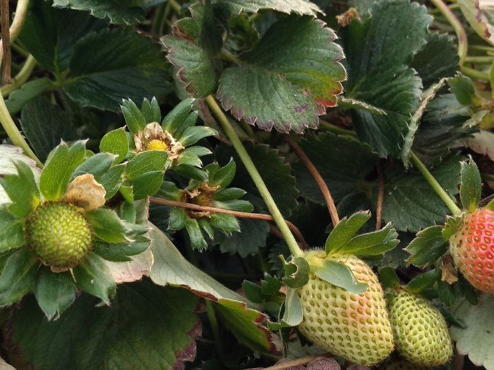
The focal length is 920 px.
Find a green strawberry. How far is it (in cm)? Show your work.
Pixel: (347, 314)
Edges: (308, 253), (378, 361)
Apparent size = √((378 − 308)² + (361 − 253)²) = 129 px
Physical size ≈ 3.4 cm
Depth = focal length × physical size / apparent size = 920 × 3.4 / 129 = 24.2 cm
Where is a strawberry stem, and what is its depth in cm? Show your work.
Pixel: (254, 177)
Edges: (209, 95), (299, 254)
Apparent size = √((299 − 209)² + (254 − 95)²) = 183 px
Physical size ≈ 5.3 cm
Depth = focal length × physical size / apparent size = 920 × 5.3 / 183 = 26.6 cm
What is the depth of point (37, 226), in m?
0.210
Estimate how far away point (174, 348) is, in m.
0.257
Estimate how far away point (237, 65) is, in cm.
28.3
